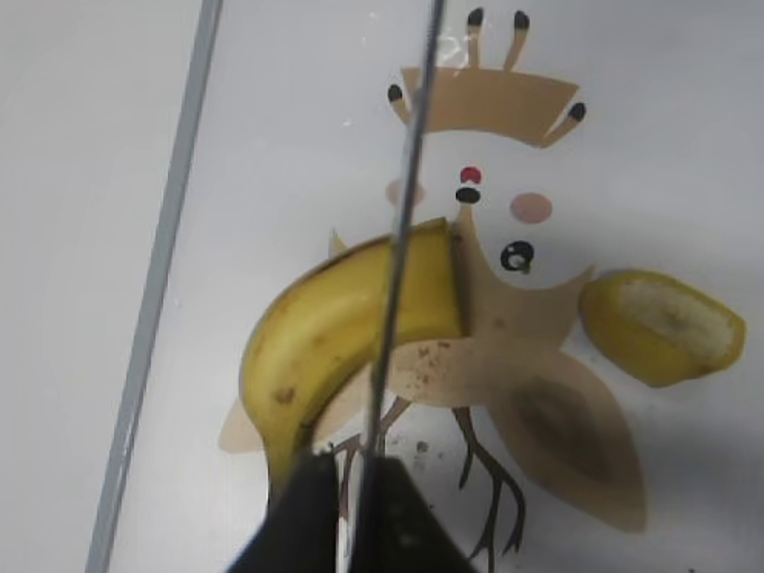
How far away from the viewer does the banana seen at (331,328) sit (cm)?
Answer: 23.4cm
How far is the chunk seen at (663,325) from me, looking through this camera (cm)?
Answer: 22.5cm
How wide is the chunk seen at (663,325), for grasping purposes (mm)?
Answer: 33mm
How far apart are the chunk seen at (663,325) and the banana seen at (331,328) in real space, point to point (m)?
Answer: 0.098m
